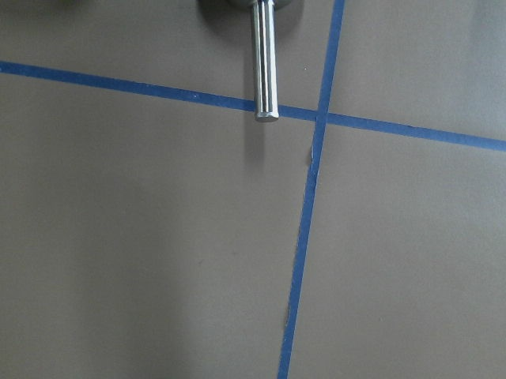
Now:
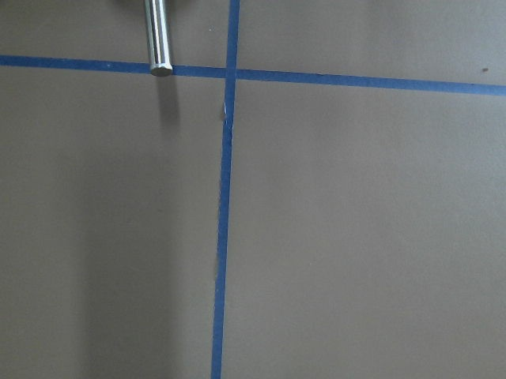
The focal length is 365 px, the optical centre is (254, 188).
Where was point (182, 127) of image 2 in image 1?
[265, 169]
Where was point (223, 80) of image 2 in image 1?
[313, 123]
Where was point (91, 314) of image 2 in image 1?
[153, 356]
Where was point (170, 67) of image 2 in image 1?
[277, 115]
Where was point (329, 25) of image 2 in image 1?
[426, 76]
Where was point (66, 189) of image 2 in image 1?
[138, 223]
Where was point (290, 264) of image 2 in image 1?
[361, 318]
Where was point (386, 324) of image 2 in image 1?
out of view
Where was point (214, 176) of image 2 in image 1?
[294, 222]
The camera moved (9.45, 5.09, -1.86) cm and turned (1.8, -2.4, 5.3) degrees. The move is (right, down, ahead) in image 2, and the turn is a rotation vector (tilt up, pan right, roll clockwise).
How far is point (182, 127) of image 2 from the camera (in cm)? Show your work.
Same point in image 1: (265, 169)
Lens distortion: small
Corrected for the turn = (265, 169) rotated by (-1.8, 2.4, -5.3) degrees = (279, 179)
Shift in x = 279 - 182 = 97 px
Pixels from centre = 279 - 254 = 25 px
Depth = (focal length * move right - pixels from centre * move ahead) / shift = (365 * 9.45 - 25 * (-1.86)) / 97 = (3449.25 - (-46.5)) / 97 = 3495.75 / 97 = 36.0 cm
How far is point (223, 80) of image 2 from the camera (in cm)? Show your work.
Same point in image 1: (313, 123)
Lens distortion: small
Corrected for the turn = (313, 123) rotated by (-1.8, 2.4, -5.3) degrees = (323, 128)
Shift in x = 323 - 223 = 100 px
Pixels from centre = 323 - 254 = 69 px
Depth = (focal length * move right - pixels from centre * move ahead) / shift = (365 * 9.45 - 69 * (-1.86)) / 100 = (3449.25 - (-128.34)) / 100 = 3577.59 / 100 = 35.8 cm
